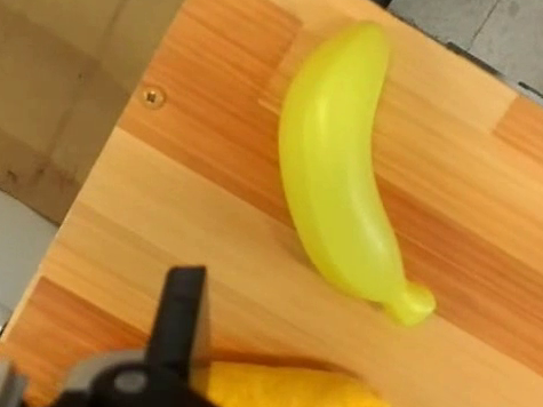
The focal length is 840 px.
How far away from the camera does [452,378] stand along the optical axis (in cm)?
29.6

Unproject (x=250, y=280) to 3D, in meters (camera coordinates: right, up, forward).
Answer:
(-0.007, -0.027, 0.293)

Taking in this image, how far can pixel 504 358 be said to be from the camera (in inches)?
11.50

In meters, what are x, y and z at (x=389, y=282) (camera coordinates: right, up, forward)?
(0.038, -0.026, 0.268)

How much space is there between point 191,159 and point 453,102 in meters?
0.089

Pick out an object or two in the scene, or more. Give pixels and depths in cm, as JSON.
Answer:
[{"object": "yellow banana", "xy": [334, 165], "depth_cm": 25.1}]

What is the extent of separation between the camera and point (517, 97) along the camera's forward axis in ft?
0.892

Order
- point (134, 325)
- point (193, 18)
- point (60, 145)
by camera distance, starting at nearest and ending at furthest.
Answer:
point (193, 18)
point (134, 325)
point (60, 145)

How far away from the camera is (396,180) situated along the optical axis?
281mm

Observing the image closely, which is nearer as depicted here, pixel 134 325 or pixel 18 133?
pixel 134 325

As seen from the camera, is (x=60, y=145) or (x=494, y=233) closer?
(x=494, y=233)

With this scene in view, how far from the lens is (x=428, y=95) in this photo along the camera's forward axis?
27.4cm

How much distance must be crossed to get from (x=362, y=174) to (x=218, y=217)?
0.058m

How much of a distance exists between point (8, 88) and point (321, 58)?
17.7 centimetres

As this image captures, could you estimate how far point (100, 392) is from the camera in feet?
0.359

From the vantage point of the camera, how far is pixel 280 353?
0.980 feet

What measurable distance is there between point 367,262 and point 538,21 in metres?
0.648

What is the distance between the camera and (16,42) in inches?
14.38
